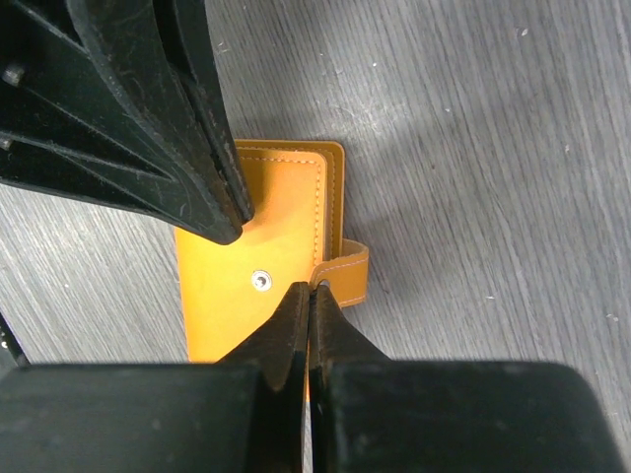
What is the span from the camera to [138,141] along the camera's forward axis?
0.112 m

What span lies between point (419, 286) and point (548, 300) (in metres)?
0.052

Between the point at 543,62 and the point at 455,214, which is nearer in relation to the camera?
the point at 543,62

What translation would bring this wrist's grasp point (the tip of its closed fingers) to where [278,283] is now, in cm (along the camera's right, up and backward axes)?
(-1.2, 0.2, -1.6)

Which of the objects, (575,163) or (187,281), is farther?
(187,281)

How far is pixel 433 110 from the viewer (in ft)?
0.535

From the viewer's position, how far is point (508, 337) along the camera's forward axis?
0.184 meters

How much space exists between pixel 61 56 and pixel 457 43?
0.417 ft

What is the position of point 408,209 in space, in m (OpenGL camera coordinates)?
(0.039, 0.011, -0.177)

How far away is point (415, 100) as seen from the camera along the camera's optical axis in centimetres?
16.3

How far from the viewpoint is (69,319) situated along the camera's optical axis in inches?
9.52

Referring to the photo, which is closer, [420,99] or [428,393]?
[428,393]

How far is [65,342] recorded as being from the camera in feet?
0.814

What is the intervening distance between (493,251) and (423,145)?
0.172 ft

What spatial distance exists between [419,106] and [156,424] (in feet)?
0.512

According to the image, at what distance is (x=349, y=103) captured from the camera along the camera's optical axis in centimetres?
17.0

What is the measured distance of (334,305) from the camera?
0.386 ft

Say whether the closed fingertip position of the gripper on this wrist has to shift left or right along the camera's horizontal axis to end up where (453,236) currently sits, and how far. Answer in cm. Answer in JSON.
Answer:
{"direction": "right", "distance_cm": 6.0}

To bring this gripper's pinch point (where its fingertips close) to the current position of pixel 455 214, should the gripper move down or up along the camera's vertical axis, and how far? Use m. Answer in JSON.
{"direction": "up", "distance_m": 0.029}

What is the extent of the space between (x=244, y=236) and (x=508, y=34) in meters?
0.120

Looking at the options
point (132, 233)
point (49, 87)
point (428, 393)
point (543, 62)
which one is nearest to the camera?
point (428, 393)

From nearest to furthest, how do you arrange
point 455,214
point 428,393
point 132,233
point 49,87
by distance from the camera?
1. point 428,393
2. point 49,87
3. point 455,214
4. point 132,233

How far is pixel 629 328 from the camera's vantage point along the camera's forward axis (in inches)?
6.71

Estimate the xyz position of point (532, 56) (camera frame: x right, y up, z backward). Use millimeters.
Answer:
(77, 63, -150)

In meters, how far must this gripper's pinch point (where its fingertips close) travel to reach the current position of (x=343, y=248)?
0.036

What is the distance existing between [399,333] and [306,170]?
3.61 inches

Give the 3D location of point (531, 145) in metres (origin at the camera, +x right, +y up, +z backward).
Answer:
(0.081, 0.034, -0.159)
